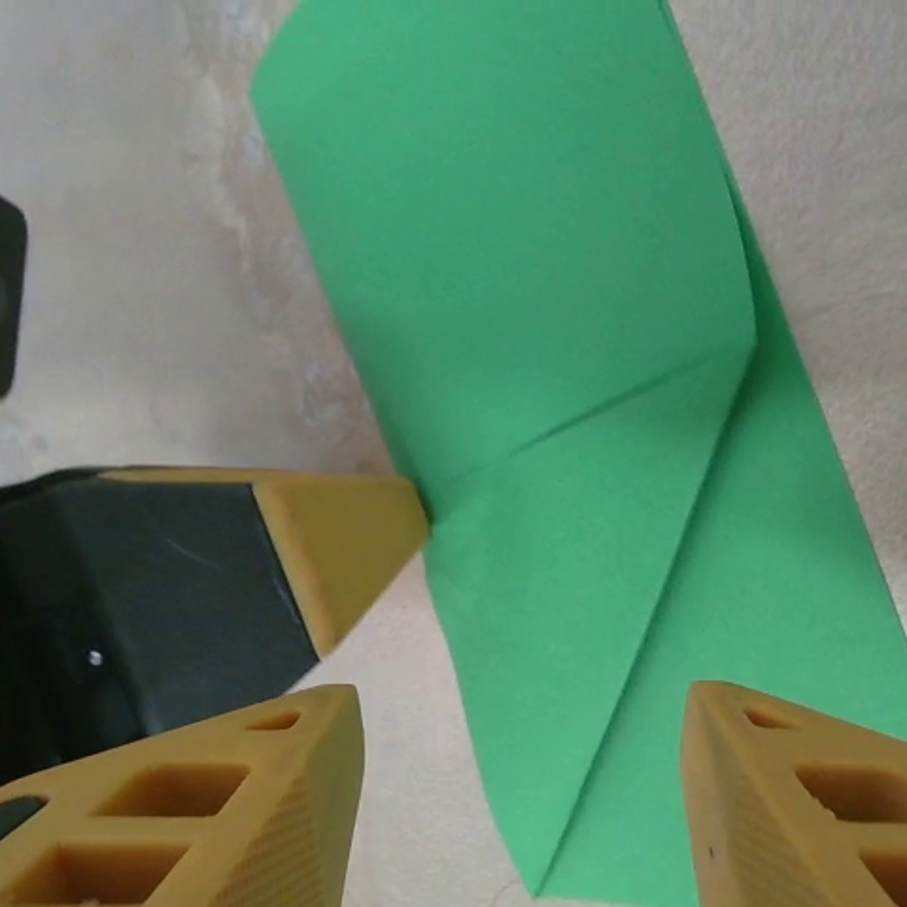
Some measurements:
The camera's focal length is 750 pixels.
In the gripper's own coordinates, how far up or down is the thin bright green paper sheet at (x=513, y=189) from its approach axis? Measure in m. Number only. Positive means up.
0.05
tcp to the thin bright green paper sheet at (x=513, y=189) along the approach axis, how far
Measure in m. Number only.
0.07
